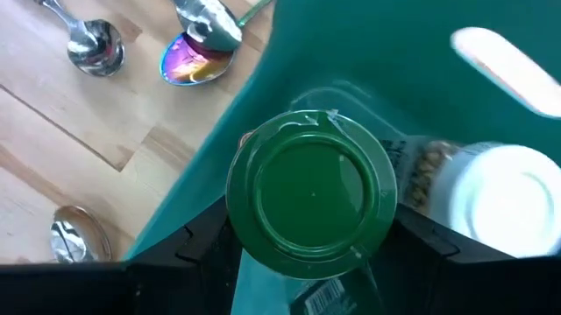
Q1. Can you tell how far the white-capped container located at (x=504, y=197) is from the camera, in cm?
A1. 9.9 centimeters.

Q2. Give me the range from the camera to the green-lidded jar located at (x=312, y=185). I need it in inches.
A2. 3.0 inches.

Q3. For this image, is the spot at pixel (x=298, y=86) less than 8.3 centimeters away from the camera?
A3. Nope.

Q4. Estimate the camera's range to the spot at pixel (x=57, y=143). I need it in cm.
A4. 19.2 centimeters.

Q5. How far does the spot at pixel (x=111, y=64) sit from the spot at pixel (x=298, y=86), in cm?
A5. 11.6 centimeters.

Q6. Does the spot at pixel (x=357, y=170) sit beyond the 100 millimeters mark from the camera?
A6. Nope.

